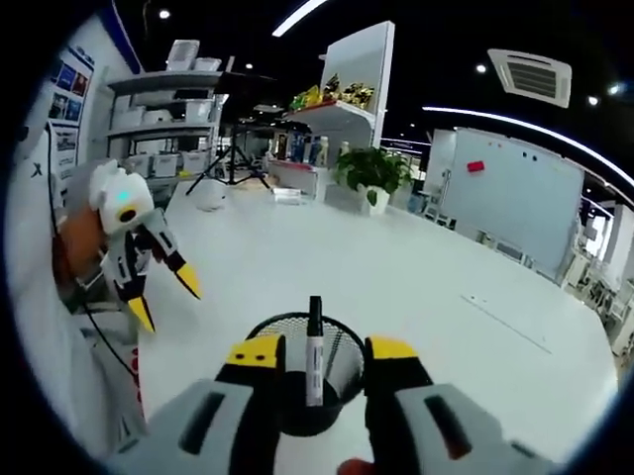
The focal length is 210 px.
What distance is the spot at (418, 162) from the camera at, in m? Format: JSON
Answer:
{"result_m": 4.852}
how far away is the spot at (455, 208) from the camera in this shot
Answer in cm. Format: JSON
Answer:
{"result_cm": 112.0}
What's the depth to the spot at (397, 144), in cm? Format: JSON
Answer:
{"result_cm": 511.2}
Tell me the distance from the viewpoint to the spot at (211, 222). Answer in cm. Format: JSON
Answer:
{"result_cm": 57.1}
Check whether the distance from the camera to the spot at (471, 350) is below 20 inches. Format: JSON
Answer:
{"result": true}
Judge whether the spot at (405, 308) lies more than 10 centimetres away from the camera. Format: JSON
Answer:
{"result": true}
